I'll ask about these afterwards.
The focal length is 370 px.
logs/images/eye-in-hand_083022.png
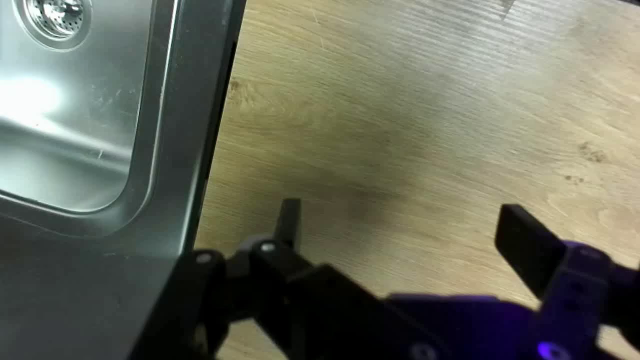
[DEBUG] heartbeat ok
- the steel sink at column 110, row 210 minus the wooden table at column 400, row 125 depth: 7 centimetres
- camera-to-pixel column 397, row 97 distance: 34 centimetres
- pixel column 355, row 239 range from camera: 38 centimetres
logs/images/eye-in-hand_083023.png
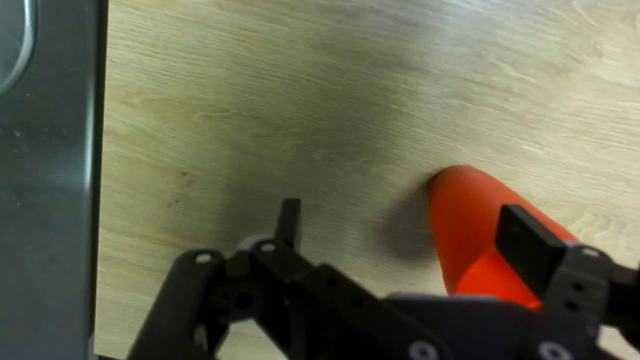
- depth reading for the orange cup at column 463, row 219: 23 centimetres
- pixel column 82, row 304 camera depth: 39 centimetres
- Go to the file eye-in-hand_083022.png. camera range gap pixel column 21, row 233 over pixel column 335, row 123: 9 centimetres
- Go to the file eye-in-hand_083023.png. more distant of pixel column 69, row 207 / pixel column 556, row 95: pixel column 69, row 207
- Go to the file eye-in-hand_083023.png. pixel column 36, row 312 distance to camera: 40 centimetres
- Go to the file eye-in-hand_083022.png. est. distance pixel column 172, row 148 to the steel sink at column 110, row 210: 11 centimetres
